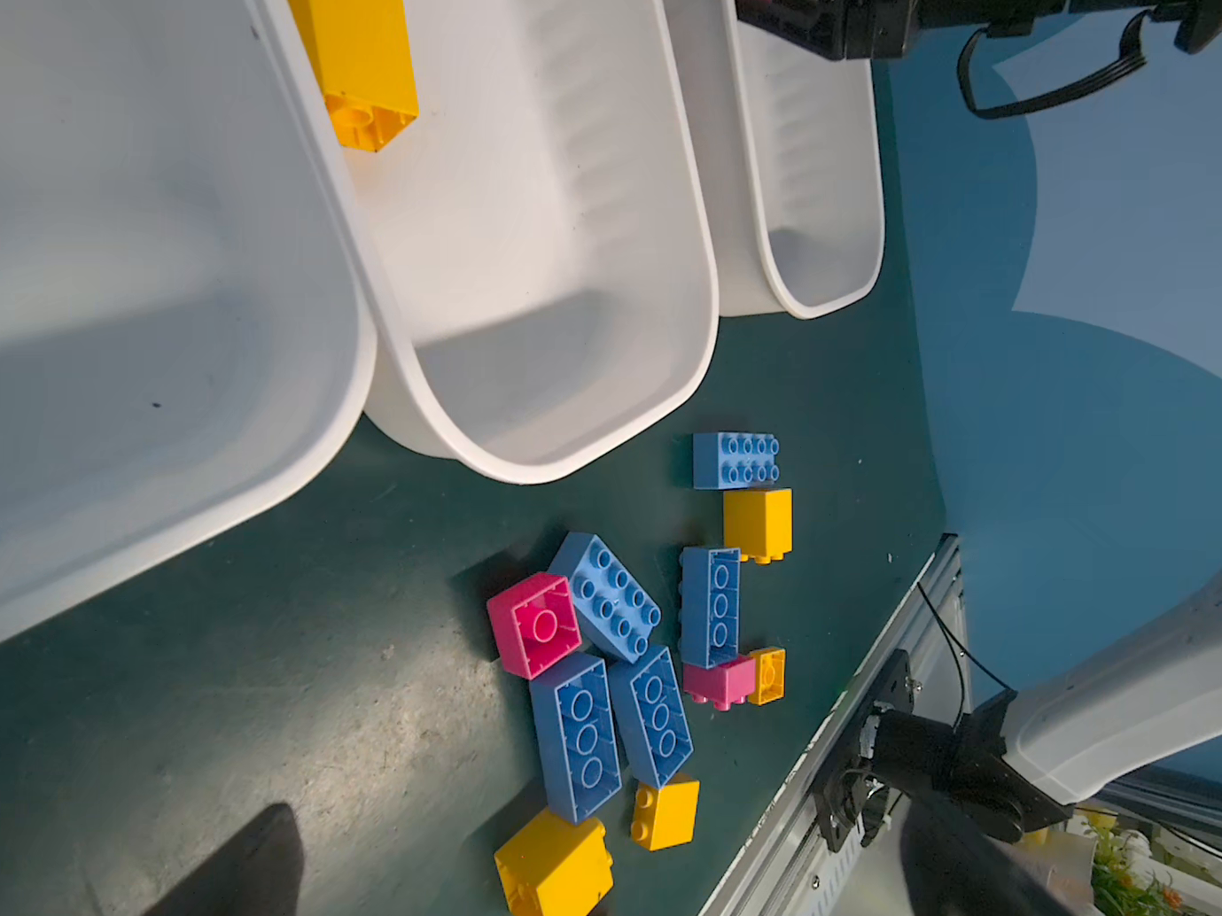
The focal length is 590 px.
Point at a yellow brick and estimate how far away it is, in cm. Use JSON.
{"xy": [554, 861], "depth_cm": 25.8}
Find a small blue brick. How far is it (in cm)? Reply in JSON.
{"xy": [642, 684], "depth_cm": 30.6}
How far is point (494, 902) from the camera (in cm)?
26.9
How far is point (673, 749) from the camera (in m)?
0.320
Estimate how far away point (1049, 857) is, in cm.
80.3
